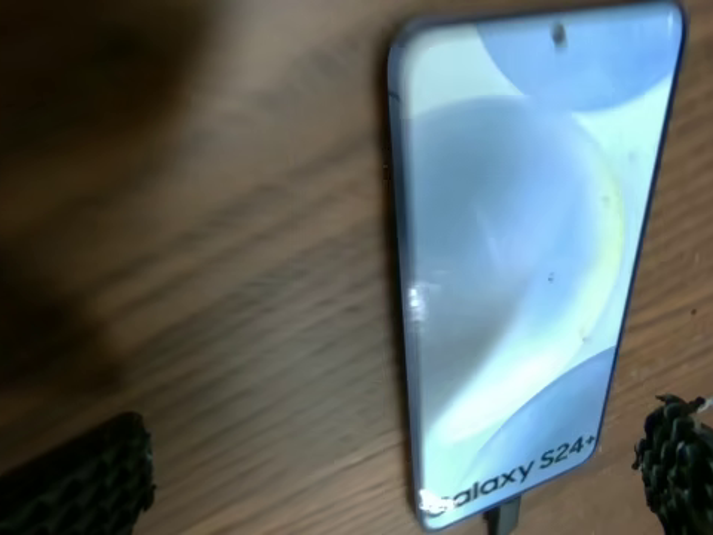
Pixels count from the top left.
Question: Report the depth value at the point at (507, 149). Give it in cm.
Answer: Approx. 10.5 centimetres

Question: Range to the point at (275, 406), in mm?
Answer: Approx. 125 millimetres

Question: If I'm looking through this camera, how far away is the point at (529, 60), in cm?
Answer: Approx. 9.7 centimetres

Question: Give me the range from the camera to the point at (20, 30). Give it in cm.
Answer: Approx. 7.5 centimetres

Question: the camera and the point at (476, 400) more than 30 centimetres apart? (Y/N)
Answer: N

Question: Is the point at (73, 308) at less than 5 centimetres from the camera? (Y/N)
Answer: N

